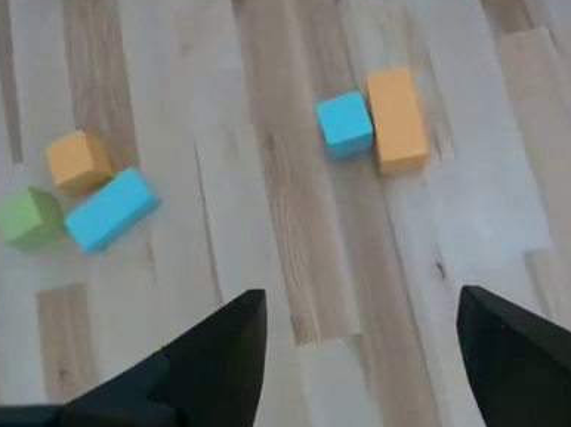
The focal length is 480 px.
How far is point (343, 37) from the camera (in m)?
0.344
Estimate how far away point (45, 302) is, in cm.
33.6
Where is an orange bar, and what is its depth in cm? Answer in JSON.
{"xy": [397, 118], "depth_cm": 29.9}
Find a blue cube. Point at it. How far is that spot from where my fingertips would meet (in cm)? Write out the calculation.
Where the fingertips would meet: at (365, 310), depth ≈ 10.9 cm
Blue cube: at (342, 123), depth ≈ 30.2 cm
Forward = object depth - fingertip depth = 30.2 - 10.9 = 19.3 cm
Right of the fingertips ≈ 0.4 cm
Down from the fingertips ≈ -8.6 cm
Straight-line distance = √(forward² + right² + down²) = √(19.3² + 0.4² + (-8.6)²) = 21.1 cm
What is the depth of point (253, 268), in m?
0.323
